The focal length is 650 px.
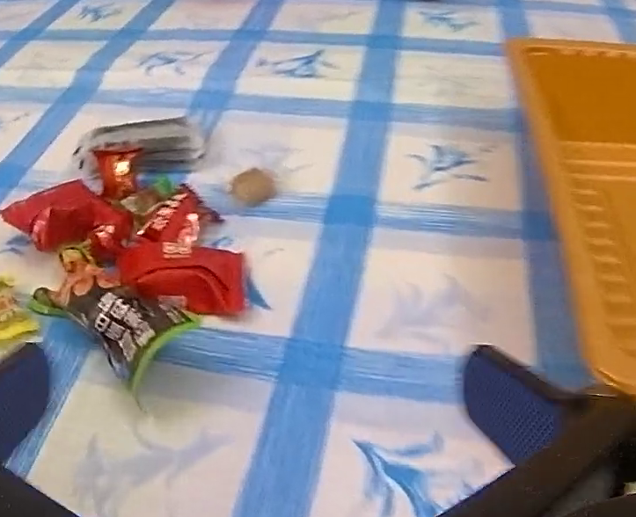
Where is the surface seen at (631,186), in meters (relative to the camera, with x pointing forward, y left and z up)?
(0.379, -0.197, 0.041)

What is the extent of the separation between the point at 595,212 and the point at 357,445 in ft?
0.668

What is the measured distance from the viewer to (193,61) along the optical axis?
50.9 centimetres

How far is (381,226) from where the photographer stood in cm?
36.4

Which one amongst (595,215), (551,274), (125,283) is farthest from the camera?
(595,215)

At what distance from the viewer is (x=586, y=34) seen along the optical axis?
536mm

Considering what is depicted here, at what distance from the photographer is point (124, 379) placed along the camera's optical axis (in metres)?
0.291

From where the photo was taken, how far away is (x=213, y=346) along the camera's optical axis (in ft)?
1.004

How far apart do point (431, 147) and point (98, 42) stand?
1.074ft

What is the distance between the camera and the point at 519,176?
394 millimetres

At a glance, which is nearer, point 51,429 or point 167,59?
point 51,429

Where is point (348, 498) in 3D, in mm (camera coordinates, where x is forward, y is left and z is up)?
(247, -13, -94)

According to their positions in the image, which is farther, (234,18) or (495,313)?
(234,18)

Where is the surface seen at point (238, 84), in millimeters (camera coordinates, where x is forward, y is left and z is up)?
(482, 59, 130)

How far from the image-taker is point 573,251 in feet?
0.829

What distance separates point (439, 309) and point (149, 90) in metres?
0.293

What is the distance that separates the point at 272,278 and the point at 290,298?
18mm

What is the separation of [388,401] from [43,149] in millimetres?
303

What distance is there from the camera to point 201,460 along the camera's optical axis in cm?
26.0

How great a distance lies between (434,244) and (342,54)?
8.77 inches

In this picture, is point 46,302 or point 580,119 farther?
point 580,119

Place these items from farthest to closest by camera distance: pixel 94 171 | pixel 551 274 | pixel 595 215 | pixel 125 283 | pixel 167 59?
pixel 167 59
pixel 94 171
pixel 595 215
pixel 551 274
pixel 125 283

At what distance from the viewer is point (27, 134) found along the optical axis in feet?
1.473
